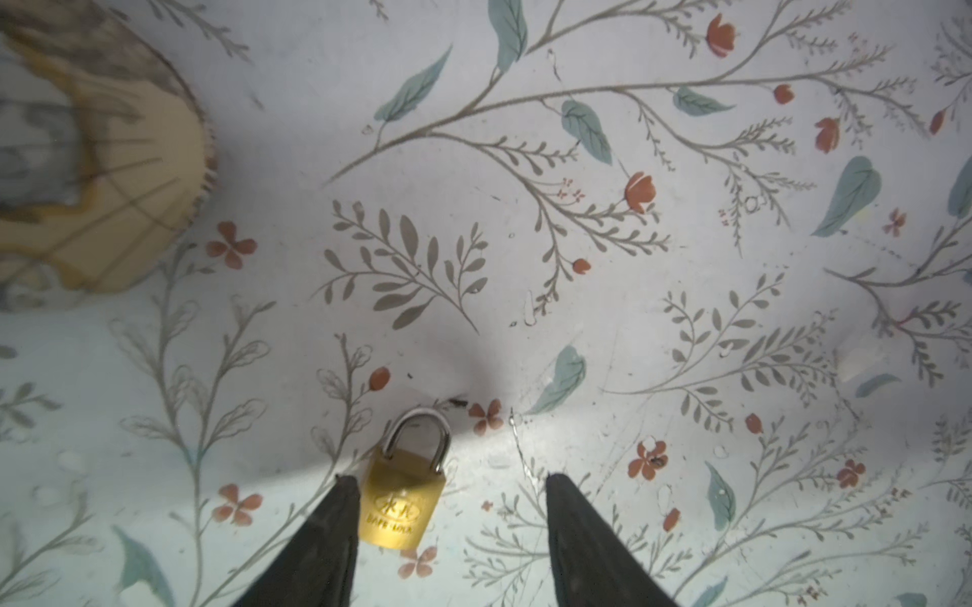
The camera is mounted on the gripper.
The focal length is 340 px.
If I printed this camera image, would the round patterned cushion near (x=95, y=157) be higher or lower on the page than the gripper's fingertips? higher
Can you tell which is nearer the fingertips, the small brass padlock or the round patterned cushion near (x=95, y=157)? small brass padlock
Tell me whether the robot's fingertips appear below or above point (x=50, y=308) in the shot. below
